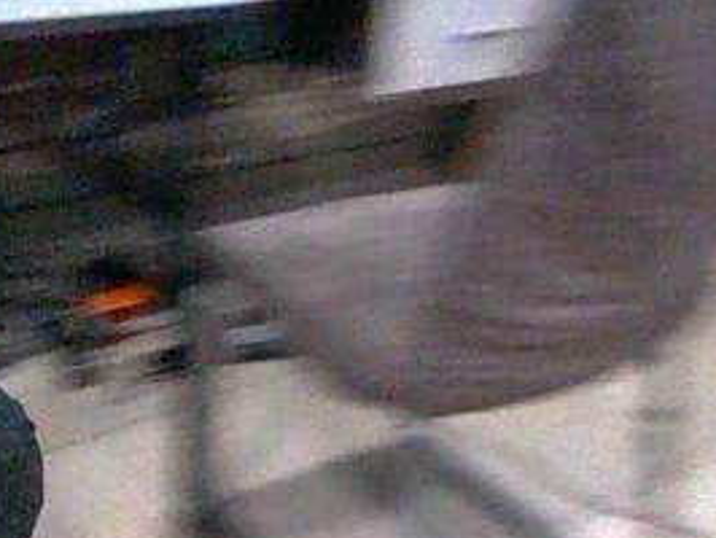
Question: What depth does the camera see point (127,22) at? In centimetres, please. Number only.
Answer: 99

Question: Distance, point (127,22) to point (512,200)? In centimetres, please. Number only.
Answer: 38

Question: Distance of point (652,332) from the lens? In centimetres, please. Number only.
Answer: 110

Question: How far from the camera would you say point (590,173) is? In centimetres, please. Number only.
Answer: 91

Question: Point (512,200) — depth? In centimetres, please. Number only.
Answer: 92

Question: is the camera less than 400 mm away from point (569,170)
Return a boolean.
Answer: false

